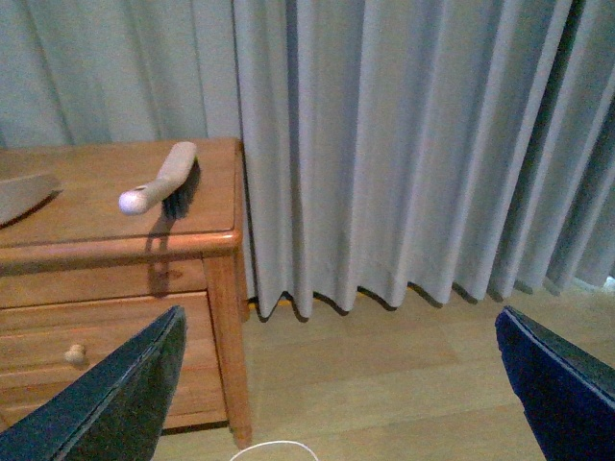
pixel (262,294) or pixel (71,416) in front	pixel (71,416)
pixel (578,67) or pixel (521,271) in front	pixel (578,67)
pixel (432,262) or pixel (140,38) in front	pixel (140,38)
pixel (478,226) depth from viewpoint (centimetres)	102.4
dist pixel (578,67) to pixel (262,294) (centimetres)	89.3
